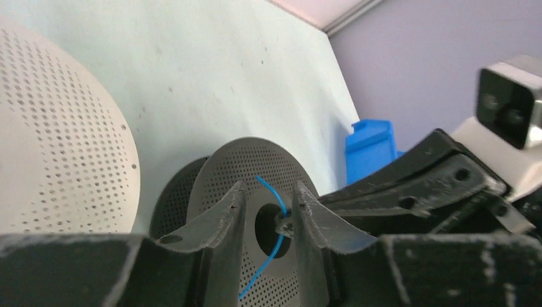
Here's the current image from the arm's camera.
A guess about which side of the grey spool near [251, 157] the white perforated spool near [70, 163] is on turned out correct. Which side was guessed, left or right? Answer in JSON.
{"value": "left"}
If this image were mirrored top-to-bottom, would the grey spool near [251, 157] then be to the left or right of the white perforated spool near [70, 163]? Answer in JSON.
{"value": "right"}
